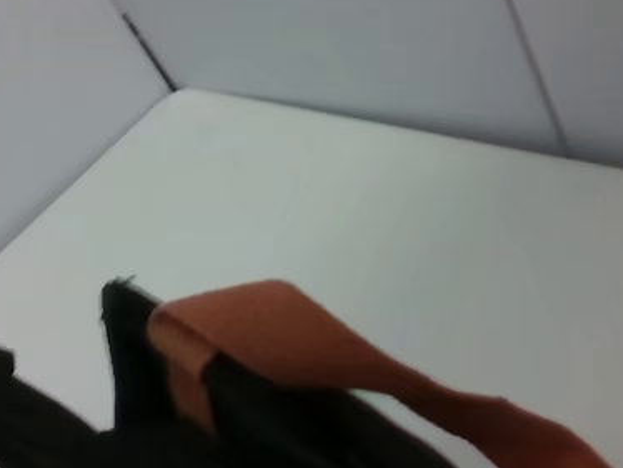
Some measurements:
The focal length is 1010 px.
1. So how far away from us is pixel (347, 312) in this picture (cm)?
roughly 57.5 centimeters
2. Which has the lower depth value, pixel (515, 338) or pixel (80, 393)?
pixel (515, 338)
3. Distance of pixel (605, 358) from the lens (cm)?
roughly 47.4 centimeters
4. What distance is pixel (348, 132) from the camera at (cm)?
roughly 70.9 centimeters
